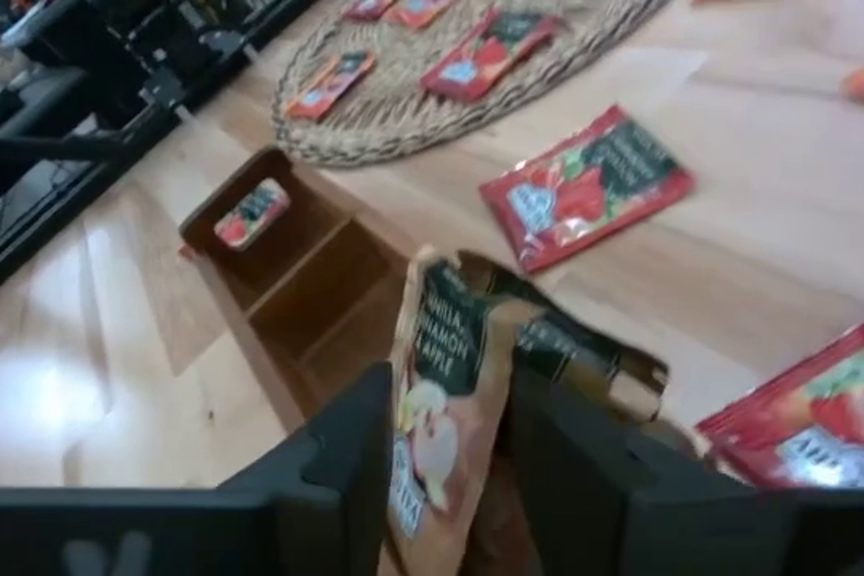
The red strawberry tea sachet at (501, 40) lies to the gripper's right.
On the wrist cam picture, the red strawberry tea sachet at (501, 40) is away from where the fingers aim, vertically, by 0.089 m up.
Moving straight along its axis, the tool tip reaches the level of the red strawberry tea sachet at (501, 40) after 0.261 m.
